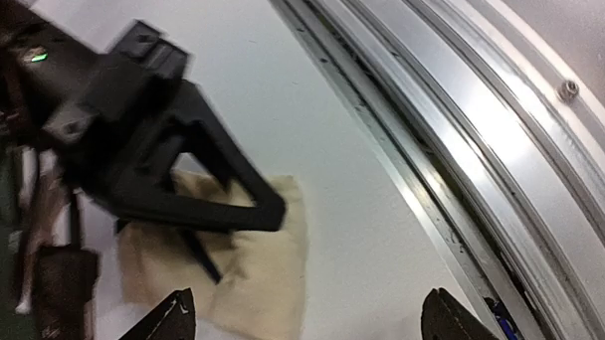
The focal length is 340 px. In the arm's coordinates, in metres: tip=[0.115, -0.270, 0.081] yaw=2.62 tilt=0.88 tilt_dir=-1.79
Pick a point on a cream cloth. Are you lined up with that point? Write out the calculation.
Cream cloth: at (257, 301)
Going straight down, the gripper lands at: (360, 293)
Offset right in the image ≈ -0.046 m
Offset up in the image ≈ -0.003 m
Image right, in the arm's axes = (cos(yaw), sin(yaw)) = (cos(2.62), sin(2.62)) = (-0.867, 0.498)
Image up, in the arm's axes = (-sin(yaw), cos(yaw)) = (-0.498, -0.867)
Move = offset right * image right + offset up * image up = -0.046 * (-0.867, 0.498) + (-0.003) * (-0.498, -0.867) = (0.041, -0.020) m
New position = tip + move = (0.115, -0.270) + (0.041, -0.020) = (0.156, -0.290) m
Length of the move = sqrt(0.041^2 + (-0.020)^2) = 0.046 m
Lined up (within 0.02 m)? 0.046 >= 0.02, so no
